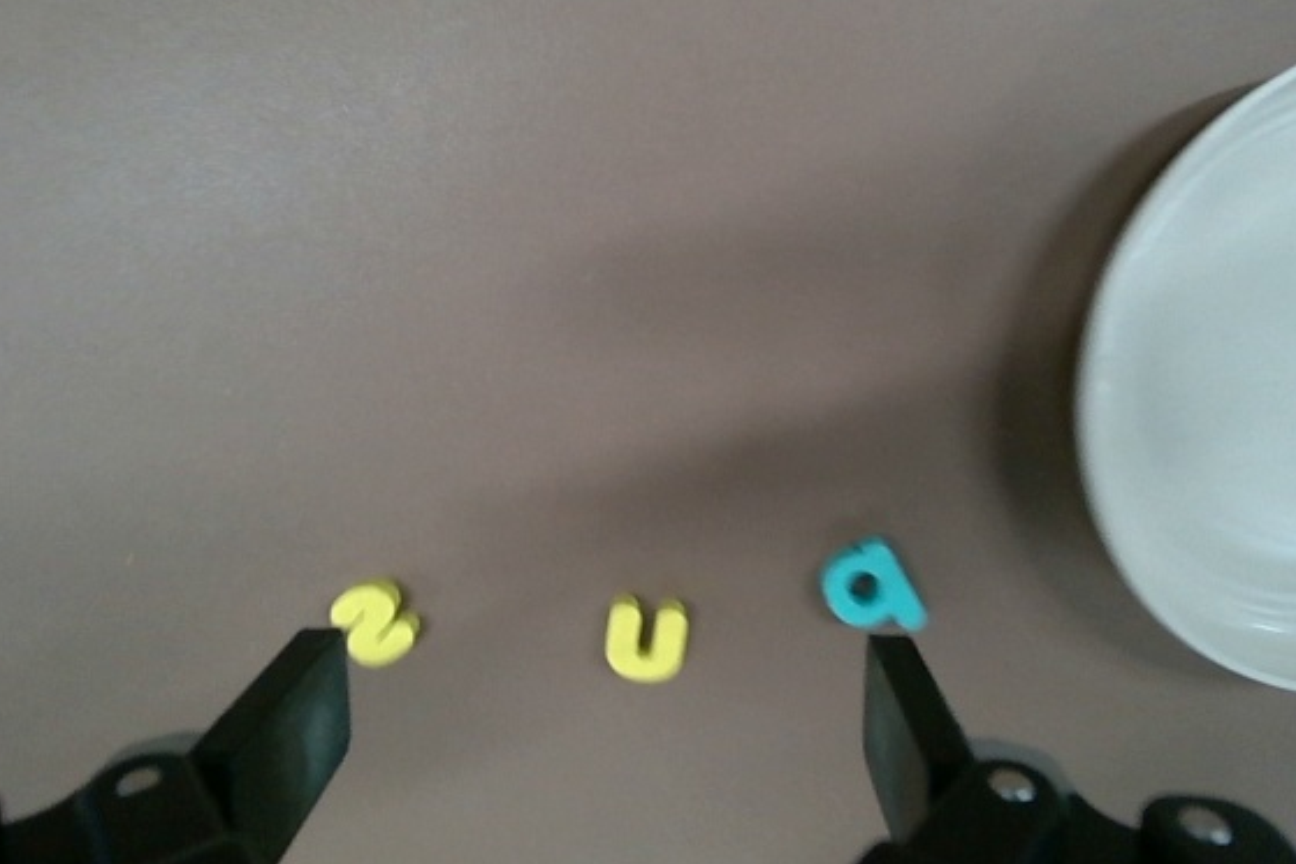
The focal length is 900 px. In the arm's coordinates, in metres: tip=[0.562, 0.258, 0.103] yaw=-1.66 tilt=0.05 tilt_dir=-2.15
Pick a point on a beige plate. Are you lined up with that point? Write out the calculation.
Beige plate: pixel (1283, 378)
Where the gripper would land: (618, 476)
Error right in the picture ≈ 0.207 m
Error up in the picture ≈ 0.026 m
Picture right, in the arm's axes = (cos(yaw), sin(yaw)) = (cos(-1.66), sin(-1.66)) = (-0.089, -0.996)
Picture up, in the arm's axes = (-sin(yaw), cos(yaw)) = (0.996, -0.089)
Move = error right × picture right + error up × picture up = 0.207 × (-0.089, -0.996) + 0.026 × (0.996, -0.089) = (0.007, -0.208) m
Goal = tip + move = (0.562, 0.258) + (0.007, -0.208) = (0.569, 0.050) m
Length of the move = √(0.007² + (-0.208)²) = 0.208 m
Lined up (within 0.02 m)? 0.208 ≥ 0.02, so no
